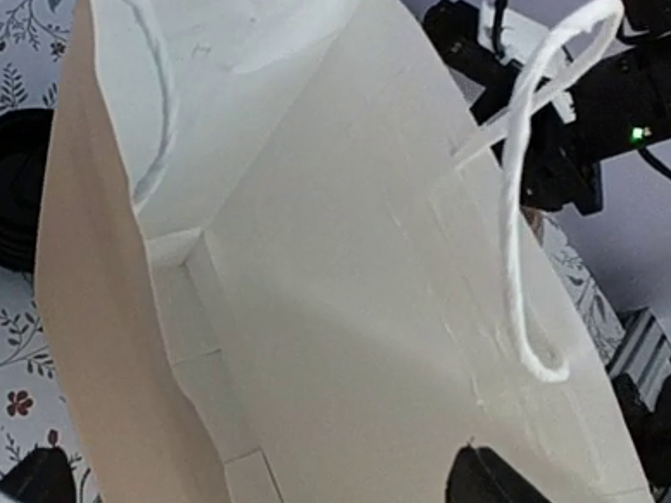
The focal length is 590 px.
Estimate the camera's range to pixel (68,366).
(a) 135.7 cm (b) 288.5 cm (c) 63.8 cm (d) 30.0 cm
d
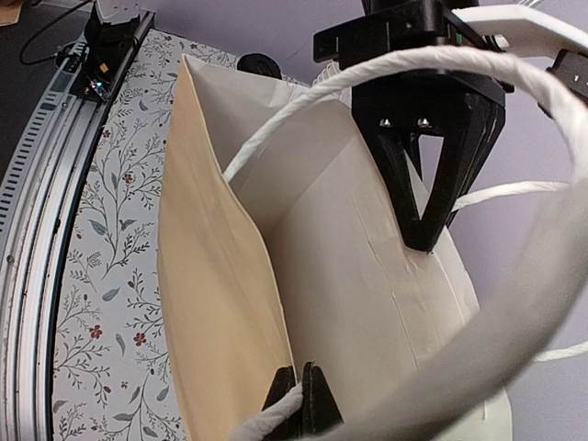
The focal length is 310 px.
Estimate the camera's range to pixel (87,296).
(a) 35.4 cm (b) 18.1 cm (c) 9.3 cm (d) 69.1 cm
a
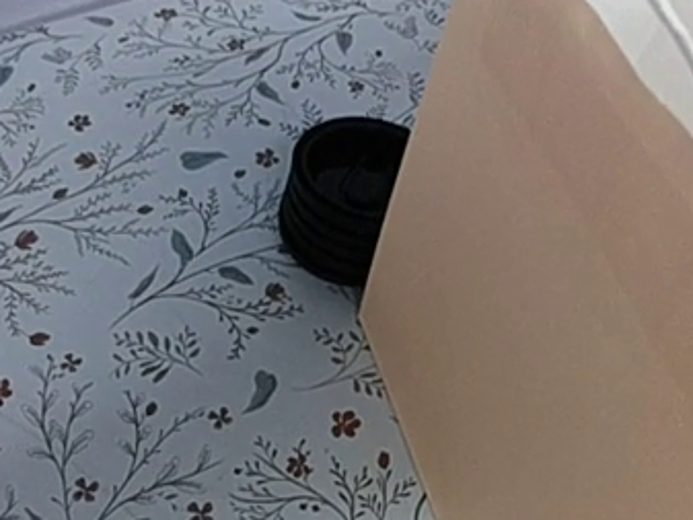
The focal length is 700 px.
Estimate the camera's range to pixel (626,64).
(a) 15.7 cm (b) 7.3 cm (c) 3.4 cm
a
